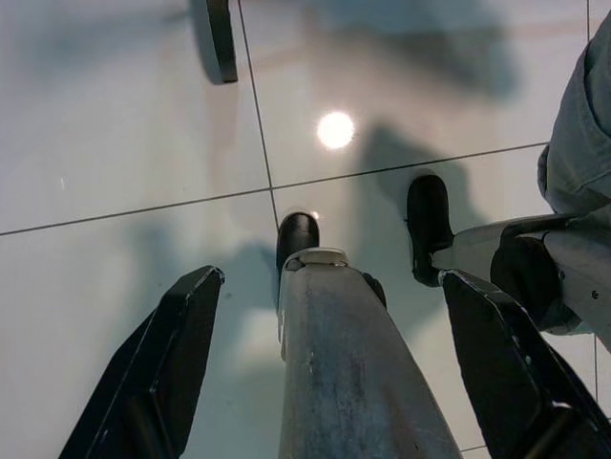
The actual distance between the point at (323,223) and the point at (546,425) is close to 564 mm.
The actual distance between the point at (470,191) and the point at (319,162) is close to 262 mm.
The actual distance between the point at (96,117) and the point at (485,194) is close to 631 mm.
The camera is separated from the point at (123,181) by 587 mm.
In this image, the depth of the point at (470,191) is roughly 649 mm.
